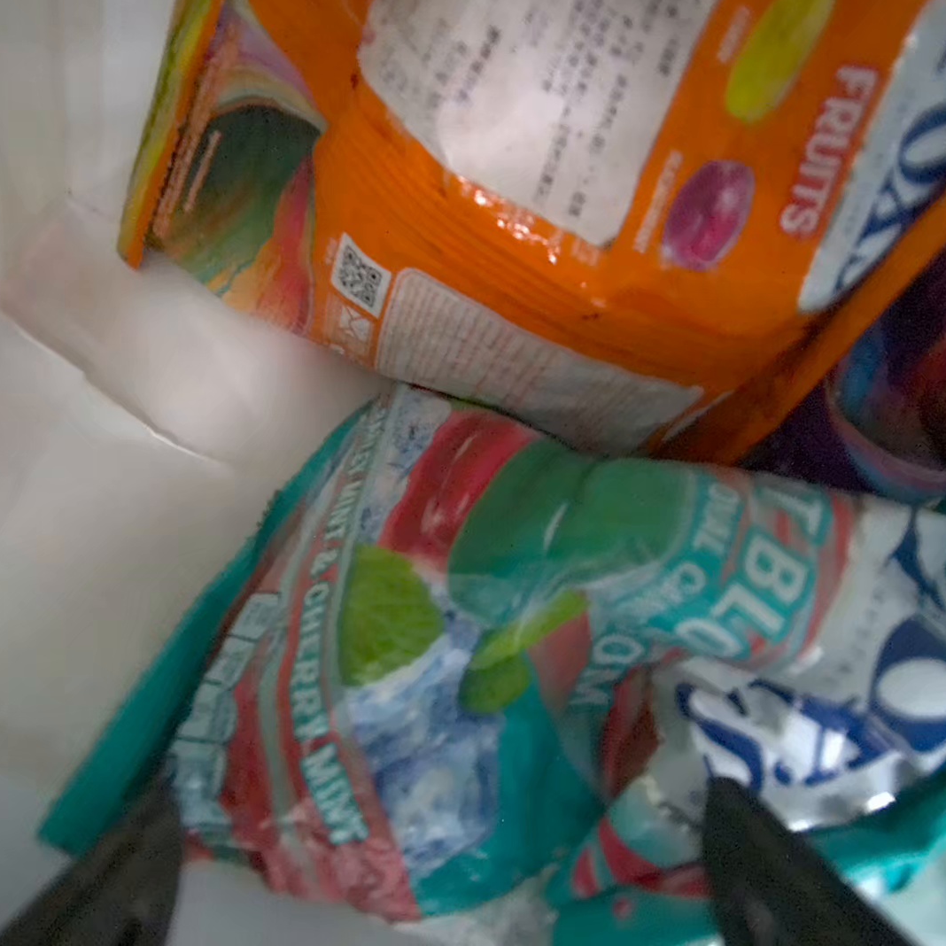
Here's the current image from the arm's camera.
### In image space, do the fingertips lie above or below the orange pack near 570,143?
Below

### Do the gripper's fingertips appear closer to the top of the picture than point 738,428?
No

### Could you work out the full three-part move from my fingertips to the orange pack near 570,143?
Right: 0.8 inches, up: 3.4 inches, forward: 1.6 inches

